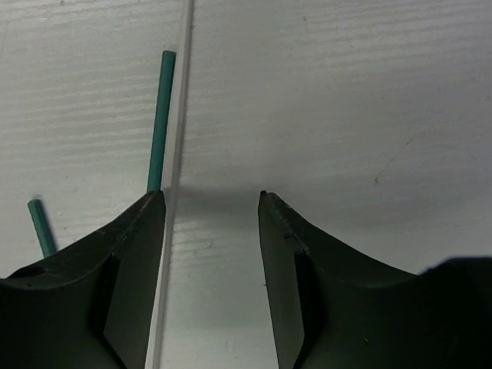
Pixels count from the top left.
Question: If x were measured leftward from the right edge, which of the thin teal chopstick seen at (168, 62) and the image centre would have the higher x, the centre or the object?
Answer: the object

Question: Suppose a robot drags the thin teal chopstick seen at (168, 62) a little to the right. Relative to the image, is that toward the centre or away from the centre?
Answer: toward the centre

